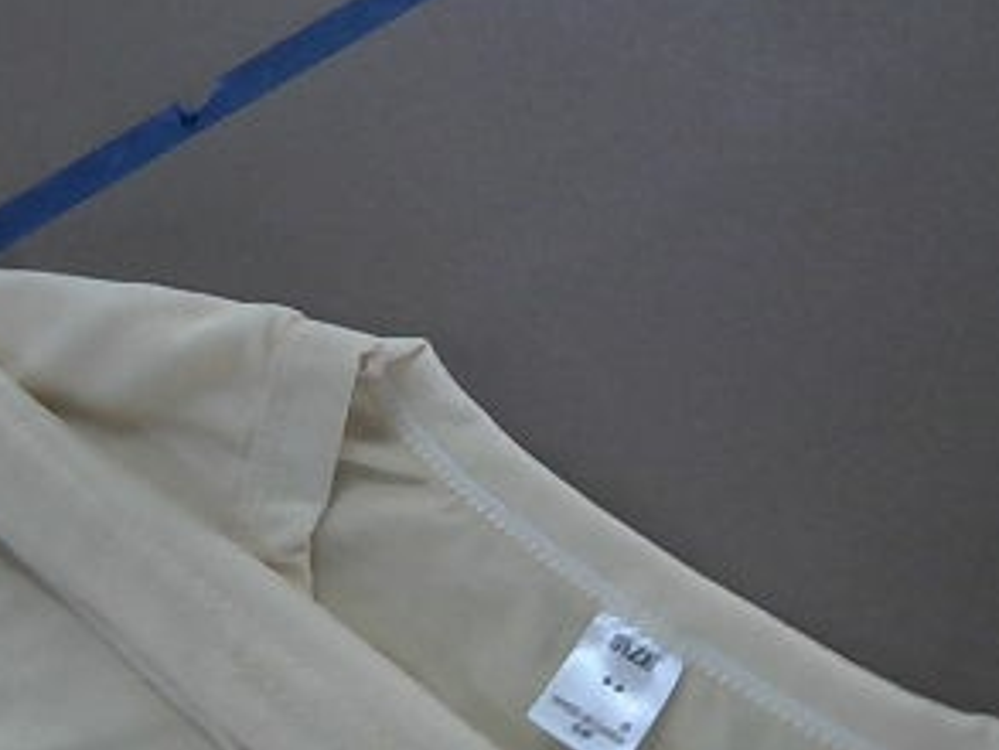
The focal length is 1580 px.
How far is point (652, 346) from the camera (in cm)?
32.6
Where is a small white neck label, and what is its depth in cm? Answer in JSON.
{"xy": [608, 690], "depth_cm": 30.4}
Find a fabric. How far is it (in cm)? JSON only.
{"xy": [42, 659], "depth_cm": 32.2}
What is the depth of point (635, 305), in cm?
32.9
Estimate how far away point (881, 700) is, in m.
0.29
